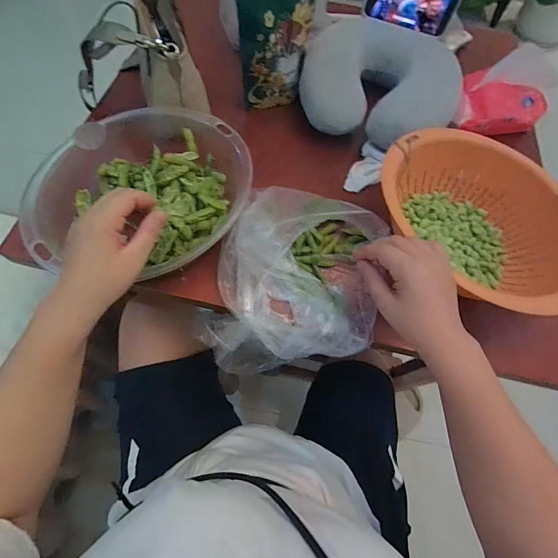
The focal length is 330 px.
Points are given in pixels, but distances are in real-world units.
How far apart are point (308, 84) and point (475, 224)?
346mm

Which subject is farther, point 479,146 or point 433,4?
point 433,4

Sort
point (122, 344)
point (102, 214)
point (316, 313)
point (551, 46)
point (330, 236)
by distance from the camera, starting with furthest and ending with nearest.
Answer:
1. point (551, 46)
2. point (122, 344)
3. point (330, 236)
4. point (316, 313)
5. point (102, 214)

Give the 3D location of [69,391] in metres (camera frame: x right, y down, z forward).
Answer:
(-0.188, 0.100, 0.293)

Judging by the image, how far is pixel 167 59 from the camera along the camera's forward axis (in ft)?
1.32

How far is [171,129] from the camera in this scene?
457 mm

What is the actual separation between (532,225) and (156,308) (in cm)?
56.7

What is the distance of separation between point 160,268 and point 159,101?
0.891 feet

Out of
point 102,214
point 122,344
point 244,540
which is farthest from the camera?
point 122,344

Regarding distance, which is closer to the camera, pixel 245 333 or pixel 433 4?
pixel 245 333

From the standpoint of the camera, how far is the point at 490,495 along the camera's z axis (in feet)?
0.99

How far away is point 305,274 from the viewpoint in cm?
42.6

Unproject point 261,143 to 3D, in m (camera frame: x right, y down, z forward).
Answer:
(-0.031, -0.236, 0.564)

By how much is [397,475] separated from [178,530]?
0.45 meters

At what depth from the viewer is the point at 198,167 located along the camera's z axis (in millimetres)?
464

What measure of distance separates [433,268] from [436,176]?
0.804ft

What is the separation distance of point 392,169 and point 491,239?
18.3cm

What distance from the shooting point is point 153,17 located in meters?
0.48

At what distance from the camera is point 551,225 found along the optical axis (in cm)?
43.3

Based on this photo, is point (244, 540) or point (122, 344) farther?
point (122, 344)

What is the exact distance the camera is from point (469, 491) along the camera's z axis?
0.32 metres

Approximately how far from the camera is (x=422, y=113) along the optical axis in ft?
1.65

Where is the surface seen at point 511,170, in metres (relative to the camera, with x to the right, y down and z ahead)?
(0.311, -0.147, 0.449)
